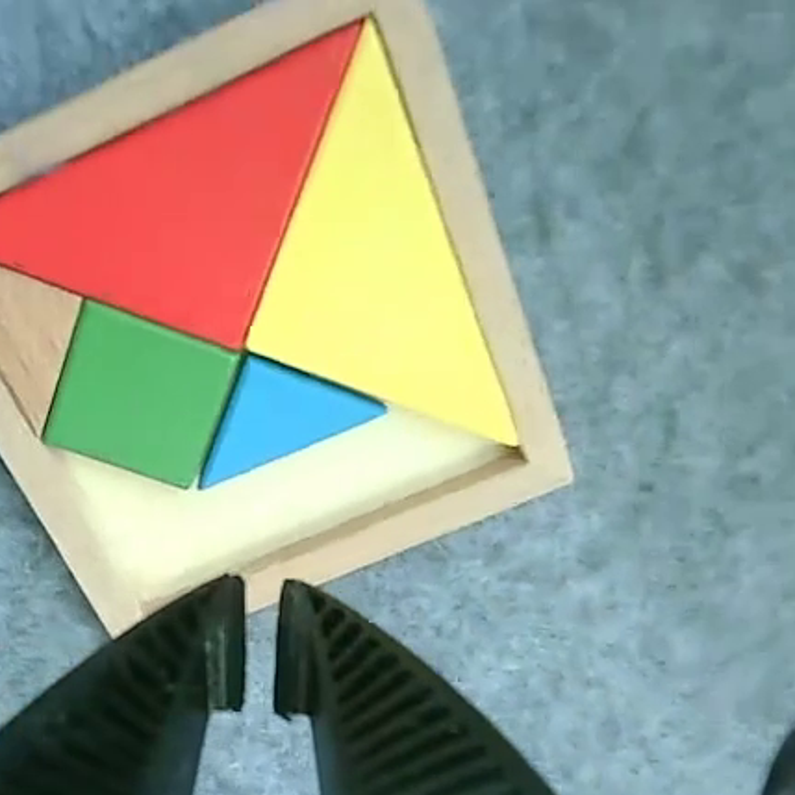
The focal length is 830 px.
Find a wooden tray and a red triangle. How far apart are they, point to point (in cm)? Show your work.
Wooden tray: at (464, 243), depth ≈ 16.5 cm
Red triangle: at (171, 206), depth ≈ 16.1 cm
Offset across the image ≈ 5.7 cm
Depth offset = 16.5 − 16.1 = 0.4 cm
Total distance = √(offset across the image² + depth offset²) = √(5.7² + 0.4²) = 5.7 cm
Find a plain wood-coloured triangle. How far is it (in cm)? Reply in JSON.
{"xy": [12, 325], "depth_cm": 17.1}
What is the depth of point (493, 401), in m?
0.179
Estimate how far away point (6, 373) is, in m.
0.175
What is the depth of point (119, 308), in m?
0.169
